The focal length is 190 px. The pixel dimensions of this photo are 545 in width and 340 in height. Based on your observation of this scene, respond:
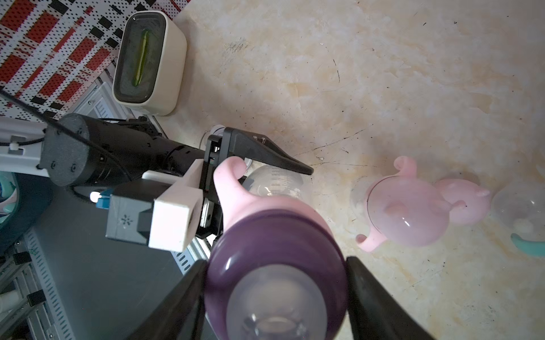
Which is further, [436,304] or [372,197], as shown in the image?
[436,304]

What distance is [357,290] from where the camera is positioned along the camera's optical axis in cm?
7.3

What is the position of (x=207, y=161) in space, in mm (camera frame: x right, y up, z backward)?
(-66, 5, -188)

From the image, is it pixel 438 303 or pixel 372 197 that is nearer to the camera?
pixel 372 197

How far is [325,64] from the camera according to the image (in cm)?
39.0

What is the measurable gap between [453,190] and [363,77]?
0.768 feet

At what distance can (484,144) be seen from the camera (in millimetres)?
324

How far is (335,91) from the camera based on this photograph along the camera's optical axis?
382mm

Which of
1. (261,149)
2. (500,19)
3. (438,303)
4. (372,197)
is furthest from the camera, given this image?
(500,19)

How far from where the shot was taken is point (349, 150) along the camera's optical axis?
0.365 metres

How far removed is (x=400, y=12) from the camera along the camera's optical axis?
0.368 metres

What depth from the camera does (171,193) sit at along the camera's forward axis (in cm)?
12.4

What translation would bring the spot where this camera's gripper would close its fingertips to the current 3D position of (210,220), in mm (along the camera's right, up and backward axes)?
(-66, 0, -99)

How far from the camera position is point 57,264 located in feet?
1.624

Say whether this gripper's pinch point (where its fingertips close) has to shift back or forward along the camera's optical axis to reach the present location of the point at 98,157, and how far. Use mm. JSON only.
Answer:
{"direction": "forward", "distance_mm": 55}

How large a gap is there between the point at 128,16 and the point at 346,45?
20.73 inches

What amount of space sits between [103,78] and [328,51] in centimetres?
59.4

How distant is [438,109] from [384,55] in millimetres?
136

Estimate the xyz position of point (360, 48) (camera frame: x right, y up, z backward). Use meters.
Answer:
(0.170, 0.220, -0.379)

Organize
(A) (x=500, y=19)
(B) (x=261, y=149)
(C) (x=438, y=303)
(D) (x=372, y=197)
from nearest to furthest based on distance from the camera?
1. (B) (x=261, y=149)
2. (D) (x=372, y=197)
3. (C) (x=438, y=303)
4. (A) (x=500, y=19)

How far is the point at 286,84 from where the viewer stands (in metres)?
0.405

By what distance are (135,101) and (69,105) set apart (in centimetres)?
31.1

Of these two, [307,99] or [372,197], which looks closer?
[372,197]

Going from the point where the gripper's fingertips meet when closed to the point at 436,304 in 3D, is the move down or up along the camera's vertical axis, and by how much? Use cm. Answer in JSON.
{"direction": "down", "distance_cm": 16.1}

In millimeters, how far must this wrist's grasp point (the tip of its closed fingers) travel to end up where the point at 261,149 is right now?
107

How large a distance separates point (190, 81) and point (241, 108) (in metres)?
0.152

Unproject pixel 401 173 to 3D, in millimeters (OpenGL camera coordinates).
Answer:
(164, -7, -246)
